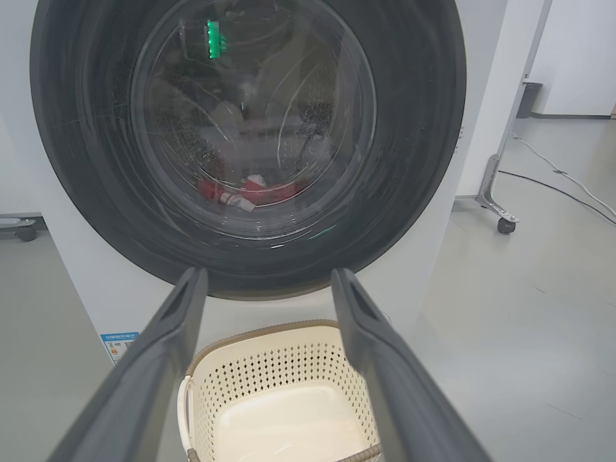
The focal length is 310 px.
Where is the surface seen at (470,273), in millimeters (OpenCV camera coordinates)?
(452, 121, 917)

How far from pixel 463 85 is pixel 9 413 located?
2.778ft

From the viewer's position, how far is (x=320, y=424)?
50.8cm

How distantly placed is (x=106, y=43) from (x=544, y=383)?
0.869 meters

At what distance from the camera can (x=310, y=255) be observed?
0.430 metres

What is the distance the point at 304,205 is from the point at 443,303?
20.73 inches

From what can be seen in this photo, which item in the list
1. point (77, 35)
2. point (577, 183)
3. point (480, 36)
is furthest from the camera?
point (577, 183)

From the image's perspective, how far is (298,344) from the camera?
527 mm

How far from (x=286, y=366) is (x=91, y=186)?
41.6 centimetres

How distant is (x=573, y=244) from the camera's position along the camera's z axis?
42.76 inches

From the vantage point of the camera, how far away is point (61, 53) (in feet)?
0.896

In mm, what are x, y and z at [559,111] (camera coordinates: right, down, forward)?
(2125, -1012, 2834)

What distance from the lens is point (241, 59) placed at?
37.9 cm

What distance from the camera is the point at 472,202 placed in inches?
52.28

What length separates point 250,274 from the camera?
422mm

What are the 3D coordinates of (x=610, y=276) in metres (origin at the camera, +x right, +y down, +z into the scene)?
(0.858, 0.131, 0.934)

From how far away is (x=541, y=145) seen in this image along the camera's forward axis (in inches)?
83.49

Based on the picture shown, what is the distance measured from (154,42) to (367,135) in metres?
0.266

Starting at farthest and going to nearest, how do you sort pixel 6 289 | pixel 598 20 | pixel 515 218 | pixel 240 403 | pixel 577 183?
pixel 598 20 → pixel 577 183 → pixel 515 218 → pixel 6 289 → pixel 240 403

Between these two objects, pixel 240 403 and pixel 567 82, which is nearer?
pixel 240 403

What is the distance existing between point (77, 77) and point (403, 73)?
1.110ft

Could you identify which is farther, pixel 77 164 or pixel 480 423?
pixel 480 423
